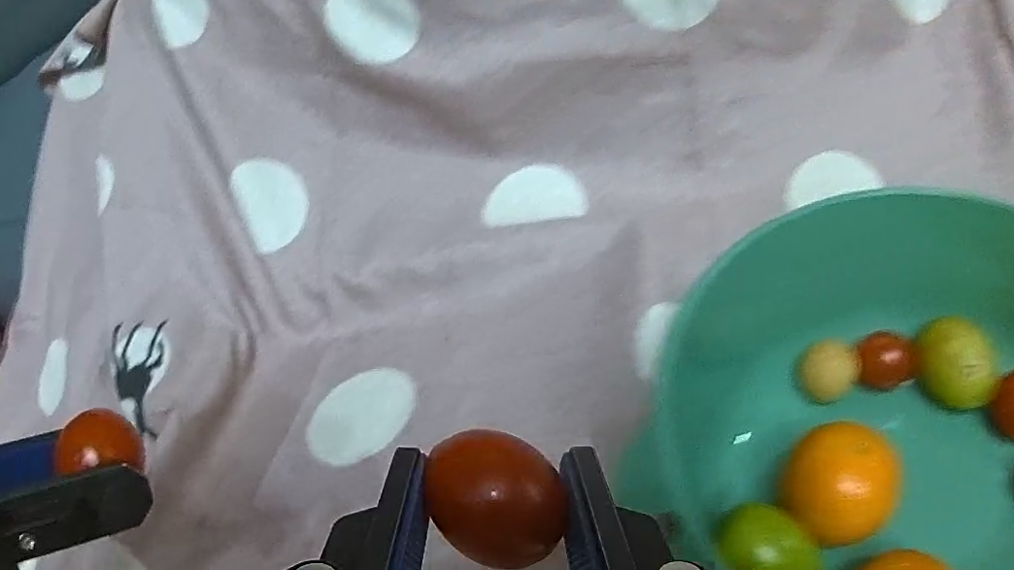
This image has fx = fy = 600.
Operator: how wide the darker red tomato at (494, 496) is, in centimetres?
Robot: 3.1 cm
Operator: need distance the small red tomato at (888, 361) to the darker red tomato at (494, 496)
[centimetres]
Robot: 20.4 cm
